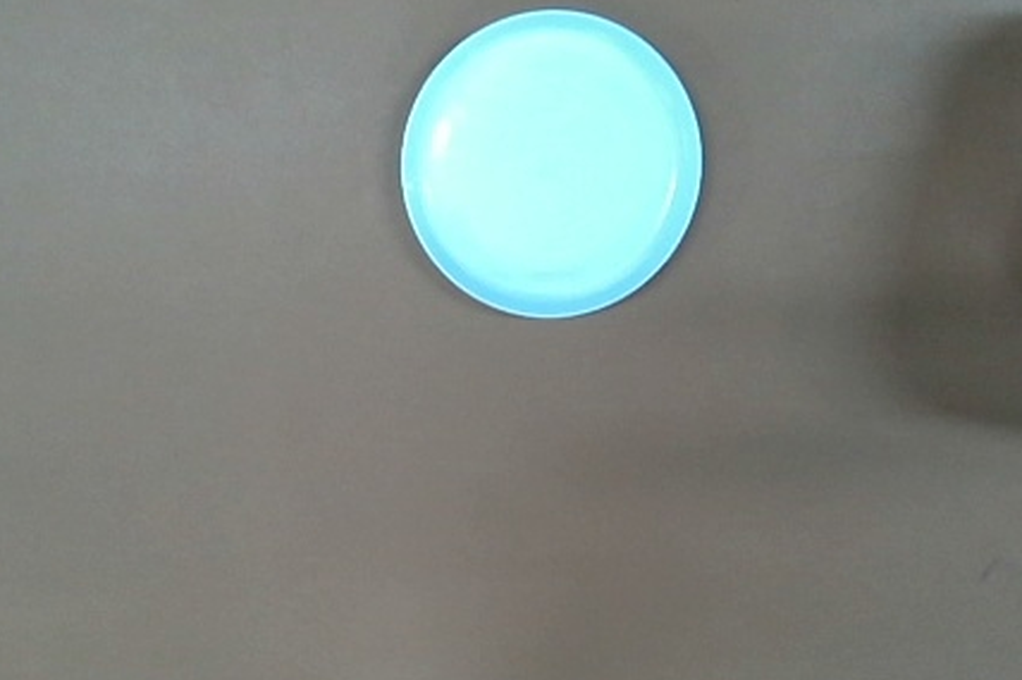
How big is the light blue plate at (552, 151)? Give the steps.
Real span ≈ 18.5 cm
Edges: (551, 10), (551, 316)
Span in the image = 316 − 10 = 306 px
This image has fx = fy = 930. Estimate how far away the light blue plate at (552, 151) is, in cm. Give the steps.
Distance = focal length × real span / span in the image = 930 × 18.5 / 306 = 56.2 cm
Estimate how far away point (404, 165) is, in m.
0.575
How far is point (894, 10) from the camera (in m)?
0.562
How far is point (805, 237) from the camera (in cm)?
59.5
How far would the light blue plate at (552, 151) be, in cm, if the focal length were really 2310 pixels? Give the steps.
Distance = focal length × real span / span in the image = 2310 × 18.5 / 306 = 139.7 cm
